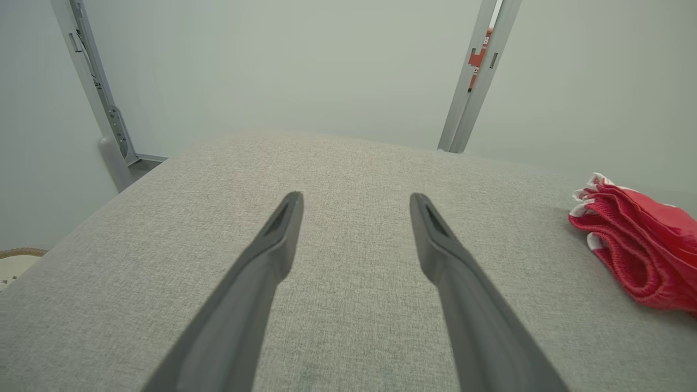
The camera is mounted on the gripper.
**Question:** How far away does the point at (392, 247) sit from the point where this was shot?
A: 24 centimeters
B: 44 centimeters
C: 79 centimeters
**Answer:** A

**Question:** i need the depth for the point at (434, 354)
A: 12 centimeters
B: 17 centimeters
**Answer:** B

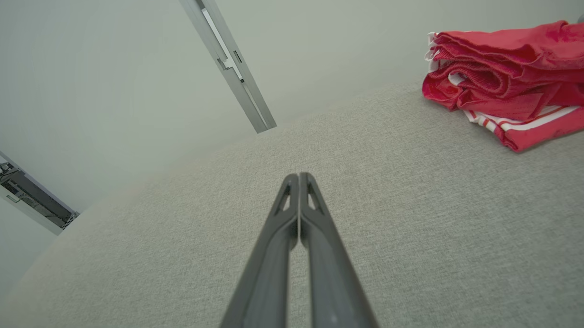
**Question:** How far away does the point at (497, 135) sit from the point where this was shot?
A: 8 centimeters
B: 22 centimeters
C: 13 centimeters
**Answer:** B

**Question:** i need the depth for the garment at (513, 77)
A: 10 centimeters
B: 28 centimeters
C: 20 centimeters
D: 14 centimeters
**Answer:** C

